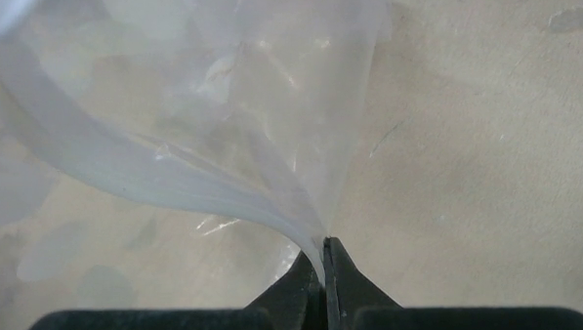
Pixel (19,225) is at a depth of 358 millimetres.
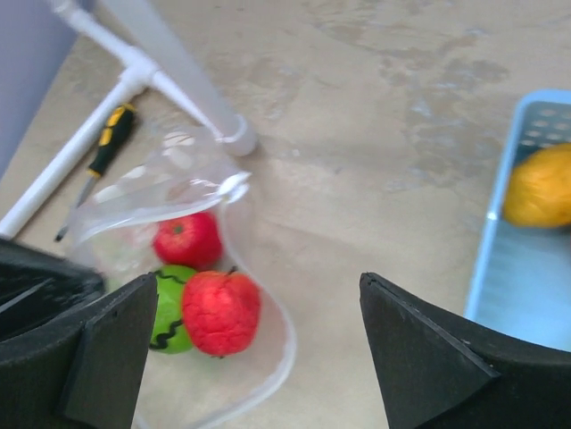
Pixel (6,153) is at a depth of 566 millimetres.
